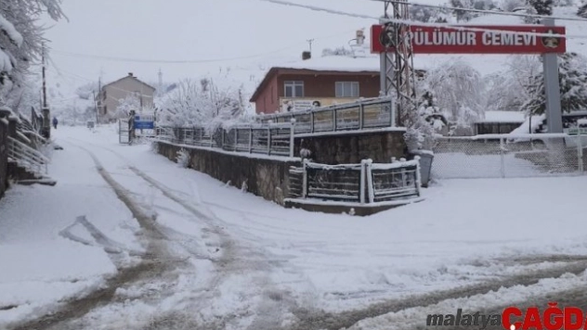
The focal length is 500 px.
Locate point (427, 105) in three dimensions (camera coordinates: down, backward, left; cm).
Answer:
(-322, -2687, -720)

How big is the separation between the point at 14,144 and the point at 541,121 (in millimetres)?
23389

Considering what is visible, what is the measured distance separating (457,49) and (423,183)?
8.53 metres

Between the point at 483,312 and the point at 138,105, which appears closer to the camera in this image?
the point at 483,312

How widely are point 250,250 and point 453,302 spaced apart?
13.7ft

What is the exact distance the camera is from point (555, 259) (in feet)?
23.9

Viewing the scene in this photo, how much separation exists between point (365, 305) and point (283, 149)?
9.50m

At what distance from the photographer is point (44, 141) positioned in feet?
93.5

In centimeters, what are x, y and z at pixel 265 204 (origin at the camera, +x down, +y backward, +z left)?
(114, -1454, 82)

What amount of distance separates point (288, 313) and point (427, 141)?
10.7m

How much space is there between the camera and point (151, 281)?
22.2 feet

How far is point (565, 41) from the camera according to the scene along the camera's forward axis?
2074 centimetres

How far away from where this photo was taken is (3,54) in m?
9.71

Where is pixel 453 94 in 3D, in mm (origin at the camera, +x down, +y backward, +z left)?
(-5293, -37282, -11931)

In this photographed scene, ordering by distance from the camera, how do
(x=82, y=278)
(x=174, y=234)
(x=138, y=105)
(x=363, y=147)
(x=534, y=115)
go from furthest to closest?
(x=138, y=105)
(x=534, y=115)
(x=363, y=147)
(x=174, y=234)
(x=82, y=278)

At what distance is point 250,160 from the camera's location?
54.7 feet

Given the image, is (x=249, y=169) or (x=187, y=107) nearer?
(x=249, y=169)

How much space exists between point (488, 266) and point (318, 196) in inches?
247

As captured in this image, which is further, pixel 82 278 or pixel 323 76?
pixel 323 76

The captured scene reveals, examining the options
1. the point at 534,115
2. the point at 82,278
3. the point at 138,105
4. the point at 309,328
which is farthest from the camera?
the point at 138,105

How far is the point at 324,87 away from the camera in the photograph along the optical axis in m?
35.1

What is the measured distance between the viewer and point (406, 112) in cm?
1570

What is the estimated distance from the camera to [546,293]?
5.63 m
